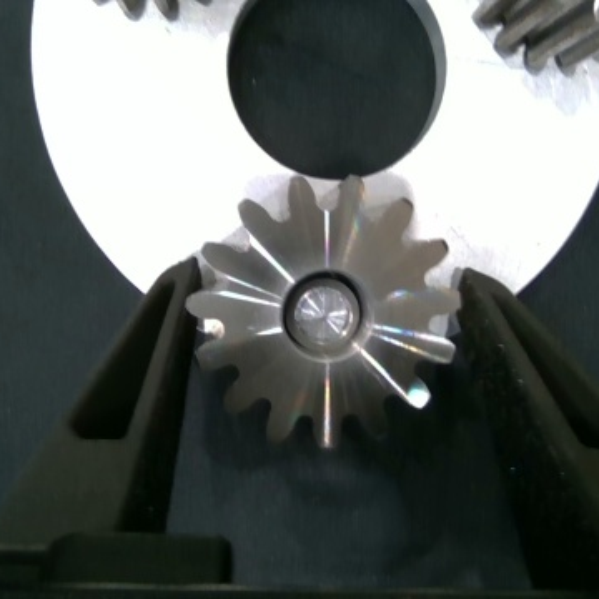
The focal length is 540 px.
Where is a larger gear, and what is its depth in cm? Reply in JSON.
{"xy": [323, 305], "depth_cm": 10.4}
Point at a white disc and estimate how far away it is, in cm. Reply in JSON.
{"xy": [160, 160], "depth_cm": 12.4}
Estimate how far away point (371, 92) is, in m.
0.13
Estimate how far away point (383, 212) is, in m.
0.11
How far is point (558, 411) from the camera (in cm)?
8.3
